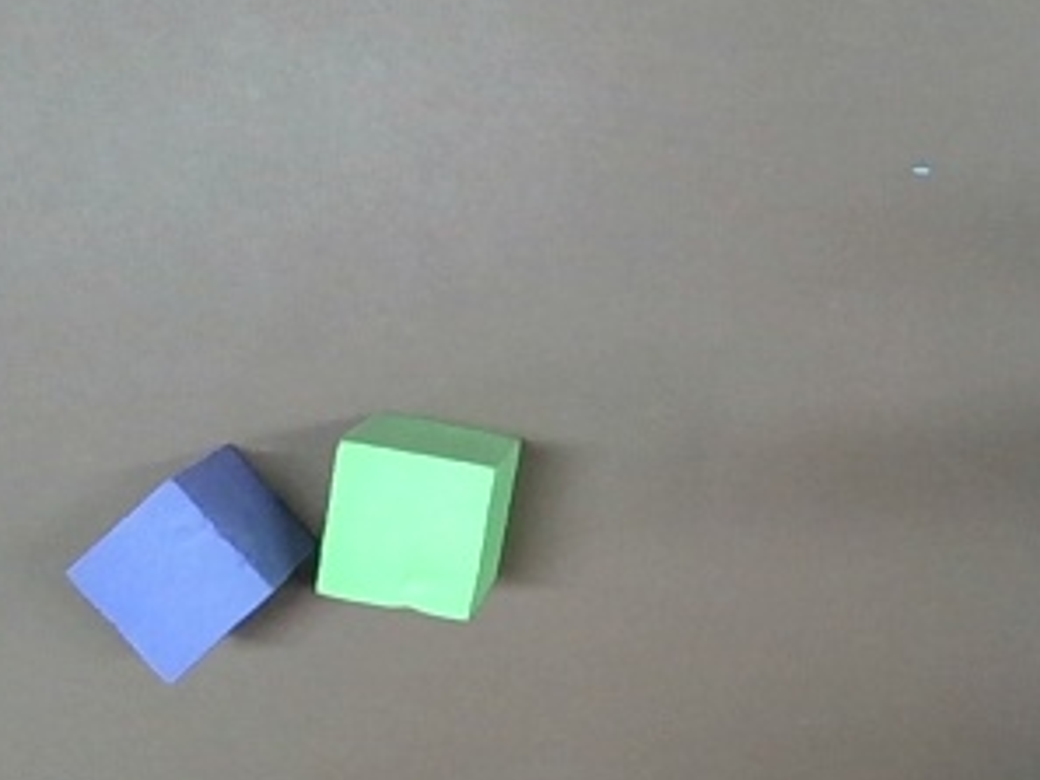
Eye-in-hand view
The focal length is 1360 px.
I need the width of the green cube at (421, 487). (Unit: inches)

2.6 in

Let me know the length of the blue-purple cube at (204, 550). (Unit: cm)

8.0 cm

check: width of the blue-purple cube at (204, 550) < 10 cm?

yes

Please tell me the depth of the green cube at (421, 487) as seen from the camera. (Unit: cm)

50.1 cm

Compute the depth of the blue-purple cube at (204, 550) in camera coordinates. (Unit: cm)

51.4 cm

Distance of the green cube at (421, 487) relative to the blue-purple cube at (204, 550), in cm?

8.8 cm

